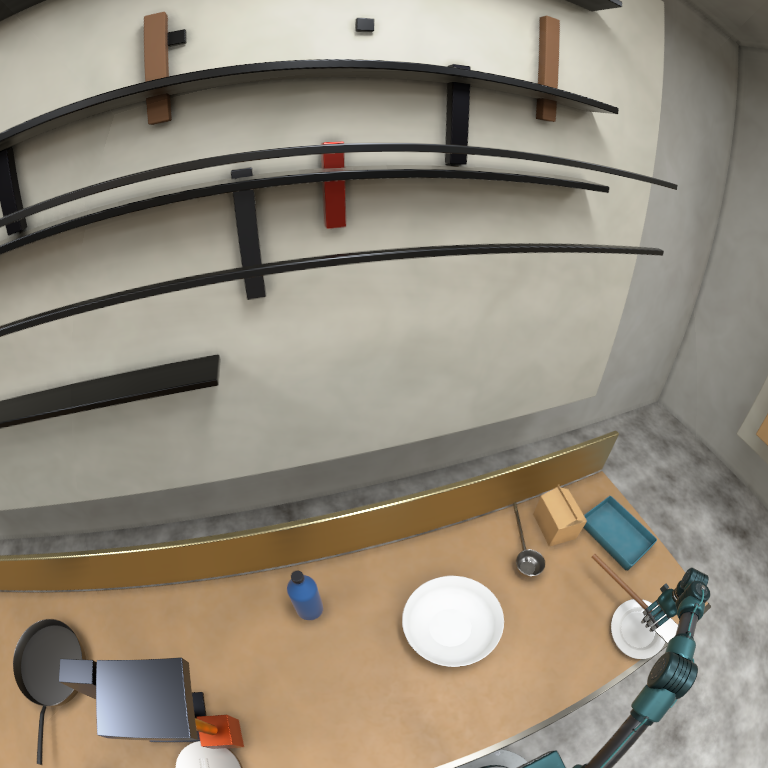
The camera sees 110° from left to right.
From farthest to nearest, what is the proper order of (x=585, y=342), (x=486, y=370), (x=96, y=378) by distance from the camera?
(x=585, y=342)
(x=486, y=370)
(x=96, y=378)

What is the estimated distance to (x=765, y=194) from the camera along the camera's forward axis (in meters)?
1.890

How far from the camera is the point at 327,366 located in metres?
1.645

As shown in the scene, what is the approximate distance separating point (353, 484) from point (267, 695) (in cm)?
181.3

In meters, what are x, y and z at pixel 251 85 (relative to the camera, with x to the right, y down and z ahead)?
(-0.416, -0.937, 0.958)

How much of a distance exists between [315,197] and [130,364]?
3.120 ft

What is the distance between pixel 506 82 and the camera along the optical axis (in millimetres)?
1004

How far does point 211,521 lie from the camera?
2.493 meters

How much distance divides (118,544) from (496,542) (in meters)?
2.510

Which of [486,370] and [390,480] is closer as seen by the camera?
[486,370]

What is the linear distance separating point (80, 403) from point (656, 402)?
471.1 cm

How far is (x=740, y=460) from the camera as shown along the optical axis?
2600mm

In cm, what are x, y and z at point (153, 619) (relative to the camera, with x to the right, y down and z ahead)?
(-86.5, 88.4, 113.8)

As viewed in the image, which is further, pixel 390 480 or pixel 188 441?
pixel 390 480

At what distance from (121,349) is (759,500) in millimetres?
4716

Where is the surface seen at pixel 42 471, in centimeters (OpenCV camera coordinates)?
(-170.3, 43.6, 144.1)

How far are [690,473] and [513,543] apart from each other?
8.331 feet

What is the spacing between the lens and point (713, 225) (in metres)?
2.453

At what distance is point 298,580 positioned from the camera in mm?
1084

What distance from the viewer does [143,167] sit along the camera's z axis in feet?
3.246

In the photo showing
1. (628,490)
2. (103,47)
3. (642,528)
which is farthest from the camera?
(628,490)

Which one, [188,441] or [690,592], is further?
[188,441]

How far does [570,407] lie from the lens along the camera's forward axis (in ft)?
10.071
